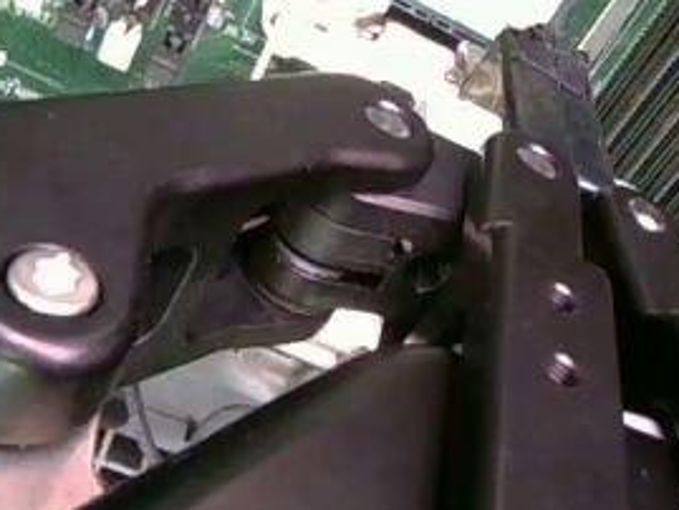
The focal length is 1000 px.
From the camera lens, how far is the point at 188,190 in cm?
9.0

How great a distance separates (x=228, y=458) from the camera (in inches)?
2.82

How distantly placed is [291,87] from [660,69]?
0.444 ft

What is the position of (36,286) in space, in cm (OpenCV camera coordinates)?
(-2.1, 0.2, 7.3)

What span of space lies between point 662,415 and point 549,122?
5.1 cm

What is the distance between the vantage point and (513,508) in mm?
67

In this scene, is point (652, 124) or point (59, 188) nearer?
point (59, 188)

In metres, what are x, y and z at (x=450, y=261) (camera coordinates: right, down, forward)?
(0.013, 0.001, 0.117)

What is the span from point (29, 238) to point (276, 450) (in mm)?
24

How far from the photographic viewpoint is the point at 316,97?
0.368 feet

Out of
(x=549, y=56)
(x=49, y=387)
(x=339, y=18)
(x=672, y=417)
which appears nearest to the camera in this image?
(x=49, y=387)

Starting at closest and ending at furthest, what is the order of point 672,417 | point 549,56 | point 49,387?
point 49,387 → point 672,417 → point 549,56

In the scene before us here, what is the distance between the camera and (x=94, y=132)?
0.09m

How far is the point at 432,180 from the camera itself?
4.61 inches

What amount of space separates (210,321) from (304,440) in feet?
0.12

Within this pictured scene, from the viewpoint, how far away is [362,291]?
0.12 meters

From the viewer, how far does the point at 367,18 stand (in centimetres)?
21.6

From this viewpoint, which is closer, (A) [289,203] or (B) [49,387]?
(B) [49,387]

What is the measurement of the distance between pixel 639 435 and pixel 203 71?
0.17m

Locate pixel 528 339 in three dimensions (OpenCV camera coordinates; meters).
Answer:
(0.016, 0.007, 0.085)

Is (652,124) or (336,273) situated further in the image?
(652,124)

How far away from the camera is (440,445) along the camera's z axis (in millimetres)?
80

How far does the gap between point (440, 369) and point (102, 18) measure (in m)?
0.15
